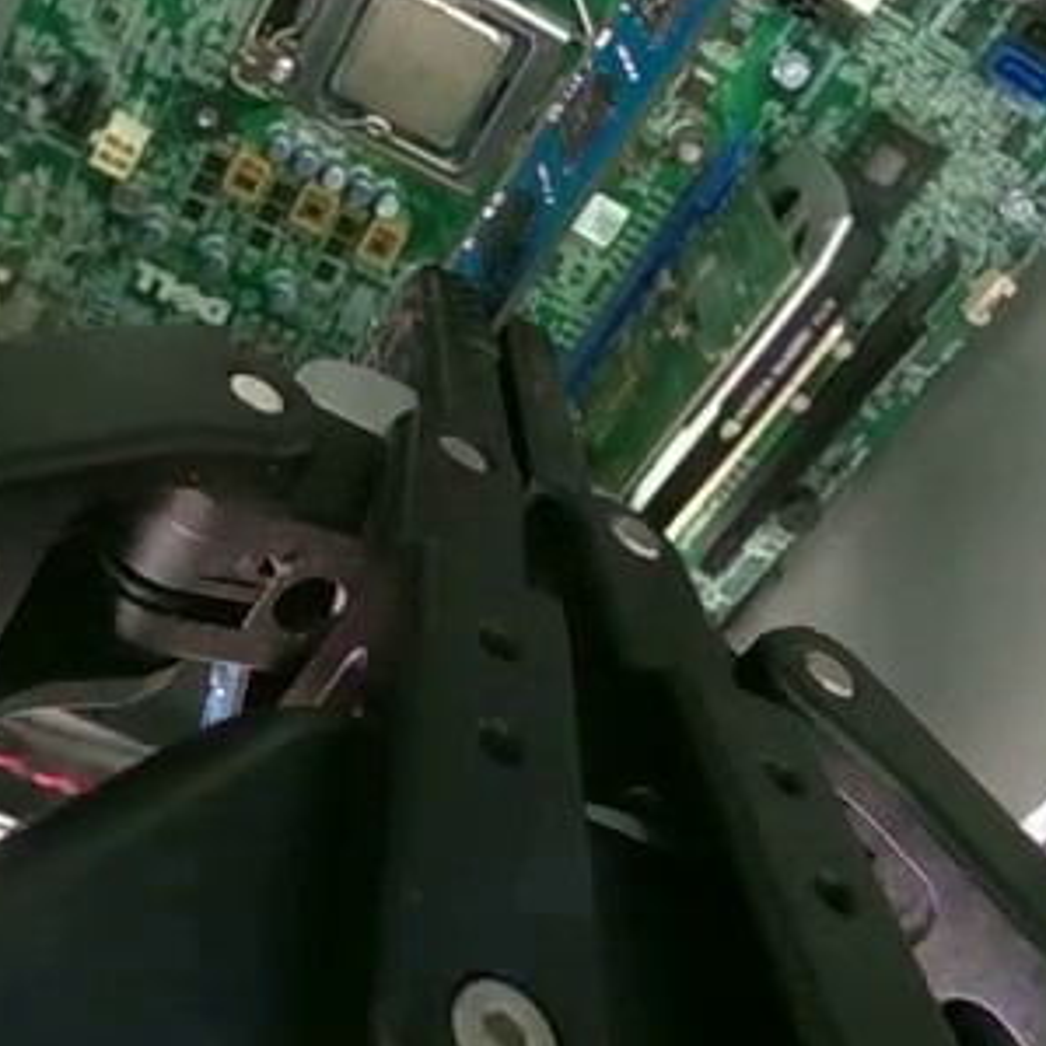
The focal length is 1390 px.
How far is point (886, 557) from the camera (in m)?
0.35
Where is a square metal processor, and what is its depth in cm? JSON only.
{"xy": [425, 61], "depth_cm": 31.8}
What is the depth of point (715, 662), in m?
0.11
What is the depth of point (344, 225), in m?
0.35
